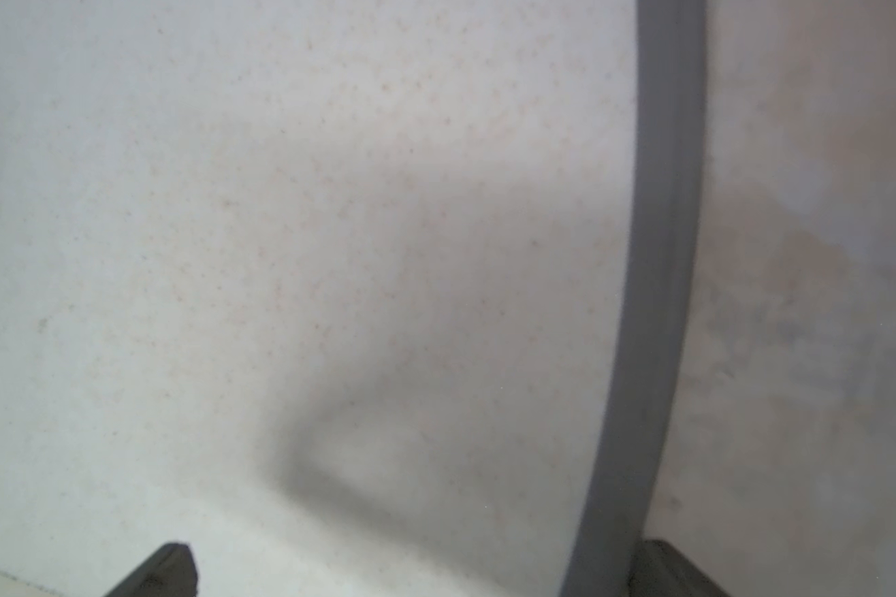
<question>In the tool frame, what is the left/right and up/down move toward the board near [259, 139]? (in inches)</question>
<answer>left: 1.4 in and up: 2.7 in</answer>
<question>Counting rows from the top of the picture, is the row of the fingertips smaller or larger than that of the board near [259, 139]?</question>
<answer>larger</answer>
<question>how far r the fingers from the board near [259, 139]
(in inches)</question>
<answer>3.5 in</answer>
